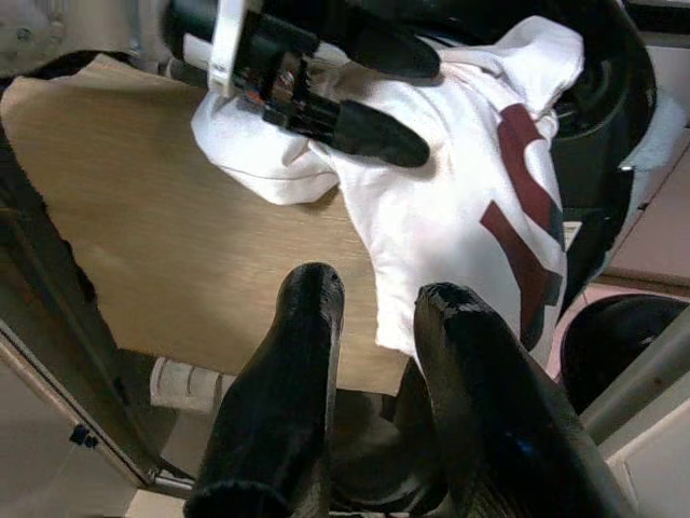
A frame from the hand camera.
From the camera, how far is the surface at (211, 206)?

~13.1 inches

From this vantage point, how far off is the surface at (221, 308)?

~16.0 inches

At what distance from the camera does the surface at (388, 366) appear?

~16.4 inches

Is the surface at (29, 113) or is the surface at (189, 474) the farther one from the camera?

The surface at (189, 474)

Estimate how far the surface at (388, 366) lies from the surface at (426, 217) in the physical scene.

~7.4 inches

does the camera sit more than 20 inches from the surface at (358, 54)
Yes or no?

No

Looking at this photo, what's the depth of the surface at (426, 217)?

~11.1 inches

